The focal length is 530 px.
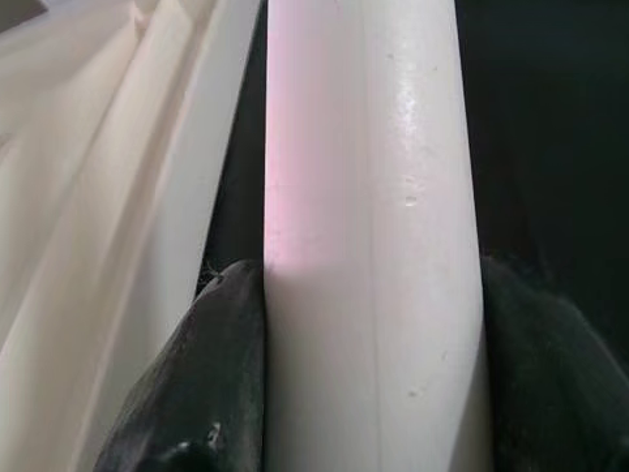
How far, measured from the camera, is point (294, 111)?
8.7 centimetres

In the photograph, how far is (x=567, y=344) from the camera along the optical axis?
6.2 cm

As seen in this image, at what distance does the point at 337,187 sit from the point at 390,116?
0.048 feet

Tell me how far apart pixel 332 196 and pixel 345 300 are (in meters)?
0.016

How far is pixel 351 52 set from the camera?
88 millimetres

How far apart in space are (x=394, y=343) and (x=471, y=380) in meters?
0.013

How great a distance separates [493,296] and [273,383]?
1.36 inches

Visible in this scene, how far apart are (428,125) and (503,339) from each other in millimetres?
34

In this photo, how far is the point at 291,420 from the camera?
0.242 feet

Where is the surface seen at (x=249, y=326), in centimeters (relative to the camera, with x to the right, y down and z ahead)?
(-0.9, 1.3, 7.5)

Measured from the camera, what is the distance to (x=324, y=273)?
0.076 m

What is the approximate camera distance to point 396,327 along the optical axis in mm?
71

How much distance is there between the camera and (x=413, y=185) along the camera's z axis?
0.078 meters

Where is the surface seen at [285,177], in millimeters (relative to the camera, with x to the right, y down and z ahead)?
(-5, -9, 84)

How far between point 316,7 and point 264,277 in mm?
47

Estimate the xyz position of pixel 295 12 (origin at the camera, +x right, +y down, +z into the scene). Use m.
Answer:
(-0.003, -0.040, 0.093)

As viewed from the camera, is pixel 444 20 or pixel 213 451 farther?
pixel 444 20

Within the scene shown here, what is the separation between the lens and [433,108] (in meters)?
0.083

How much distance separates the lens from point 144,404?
0.206ft
